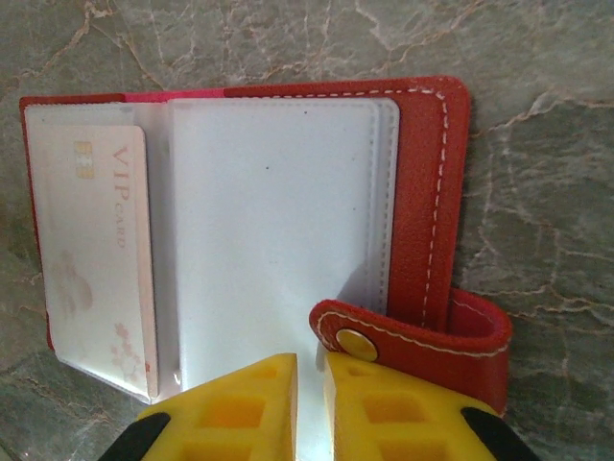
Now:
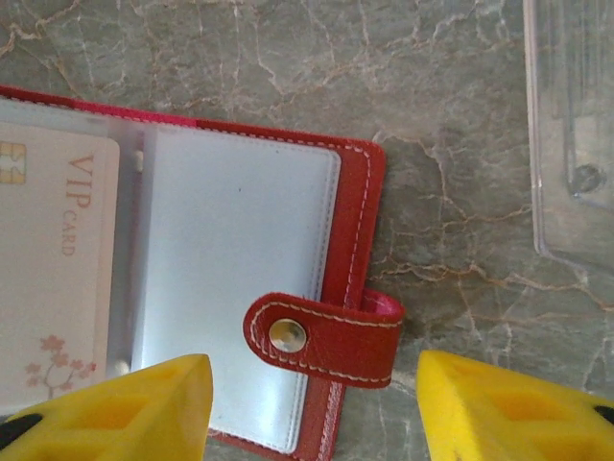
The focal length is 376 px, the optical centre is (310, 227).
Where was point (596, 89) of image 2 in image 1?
out of view
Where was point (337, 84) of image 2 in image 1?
[474, 25]
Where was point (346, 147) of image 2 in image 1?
moved
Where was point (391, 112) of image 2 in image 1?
[568, 62]
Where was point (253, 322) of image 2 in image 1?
moved
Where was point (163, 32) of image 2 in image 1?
out of view
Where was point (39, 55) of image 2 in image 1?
[111, 33]
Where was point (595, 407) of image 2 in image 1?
on the gripper
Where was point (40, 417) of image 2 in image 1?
on the gripper
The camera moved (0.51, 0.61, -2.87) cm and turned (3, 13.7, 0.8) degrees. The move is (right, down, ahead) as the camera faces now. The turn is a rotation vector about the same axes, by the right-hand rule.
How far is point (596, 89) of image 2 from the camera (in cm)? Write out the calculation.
Same point in image 1: out of view, so can't triangulate
Depth: about 8.9 cm
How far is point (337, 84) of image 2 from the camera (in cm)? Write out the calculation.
Same point in image 1: (474, 25)
Lens distortion: small
With the camera's turn undone = (474, 25) rotated by (-3, -13.7, -0.8) degrees = (370, 61)
Parallax in x = 370 - 337 = 33 px
Pixels from centre = 370 - 310 = 60 px
Depth = (focal length * move right - pixels from centre * move ahead) / parallax = (376 * 0.51 - 60 * (-2.87)) / 33 = (191.76 - (-172.2)) / 33 = 363.96 / 33 = 11.0 cm
